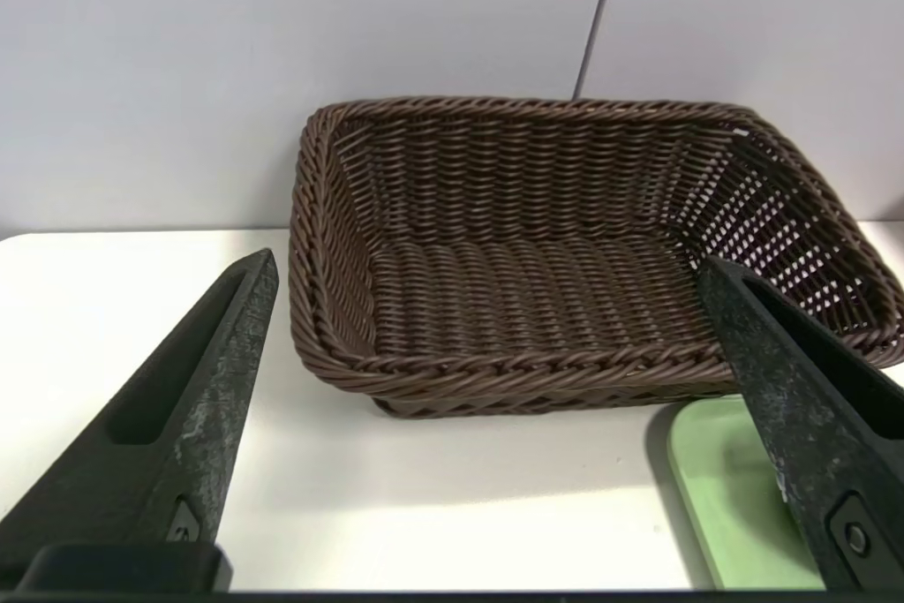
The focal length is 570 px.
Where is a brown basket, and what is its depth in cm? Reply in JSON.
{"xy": [549, 365], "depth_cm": 23.9}
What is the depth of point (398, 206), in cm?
38.6
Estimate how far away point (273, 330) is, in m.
0.360
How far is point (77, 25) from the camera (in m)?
0.301
